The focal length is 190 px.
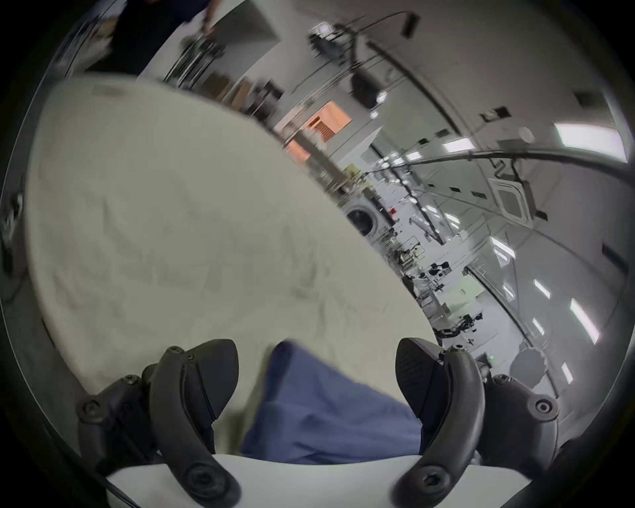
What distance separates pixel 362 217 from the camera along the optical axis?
88.35 inches

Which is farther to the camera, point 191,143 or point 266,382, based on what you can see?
point 191,143

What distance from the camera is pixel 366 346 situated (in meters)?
0.336

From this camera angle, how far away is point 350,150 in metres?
6.161

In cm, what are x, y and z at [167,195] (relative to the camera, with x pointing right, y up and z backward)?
(-18.9, 7.4, -17.8)

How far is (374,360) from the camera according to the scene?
1.066 feet

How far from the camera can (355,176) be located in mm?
7252

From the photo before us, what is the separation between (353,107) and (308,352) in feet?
25.312

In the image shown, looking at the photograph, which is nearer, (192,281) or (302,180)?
(192,281)

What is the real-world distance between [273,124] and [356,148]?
315.9cm

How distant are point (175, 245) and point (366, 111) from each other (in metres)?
7.674

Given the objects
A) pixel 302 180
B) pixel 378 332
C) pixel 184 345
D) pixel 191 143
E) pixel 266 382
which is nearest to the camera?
pixel 184 345

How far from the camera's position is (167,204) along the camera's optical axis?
0.172 metres

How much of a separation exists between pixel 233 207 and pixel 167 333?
22.4 centimetres

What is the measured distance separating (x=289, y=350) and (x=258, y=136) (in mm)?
892

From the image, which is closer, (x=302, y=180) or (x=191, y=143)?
(x=191, y=143)

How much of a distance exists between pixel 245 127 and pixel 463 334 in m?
5.383

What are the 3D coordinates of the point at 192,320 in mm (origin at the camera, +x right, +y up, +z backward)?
(-109, -58, -132)

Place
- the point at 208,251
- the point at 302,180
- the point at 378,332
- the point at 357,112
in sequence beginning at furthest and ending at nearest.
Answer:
the point at 357,112 > the point at 302,180 > the point at 378,332 > the point at 208,251

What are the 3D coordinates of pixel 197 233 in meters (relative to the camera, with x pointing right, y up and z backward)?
(-0.142, 0.024, -0.192)

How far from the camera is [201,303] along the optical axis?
0.492 ft

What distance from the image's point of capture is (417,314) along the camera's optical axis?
1.060 m

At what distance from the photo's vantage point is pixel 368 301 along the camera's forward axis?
0.497m
